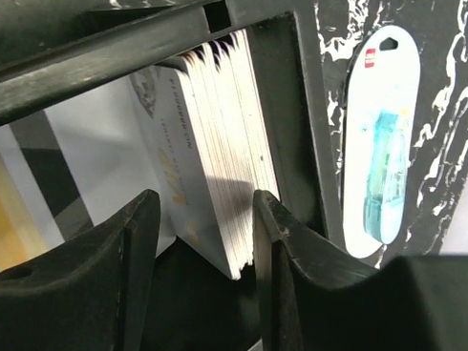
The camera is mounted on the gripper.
<question>Which way, left or right, is the correct direction to pan the camera to centre the black box located at (58,59)?</question>
<answer>left</answer>
<question>Where would you grab the black box located at (58,59), its right or left side, to pull it in toward the middle of the image?</question>
<answer>right</answer>
